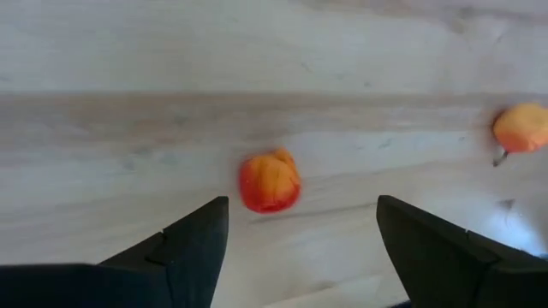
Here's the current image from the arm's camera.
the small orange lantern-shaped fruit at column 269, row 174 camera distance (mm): 119
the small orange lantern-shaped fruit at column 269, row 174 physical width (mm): 27
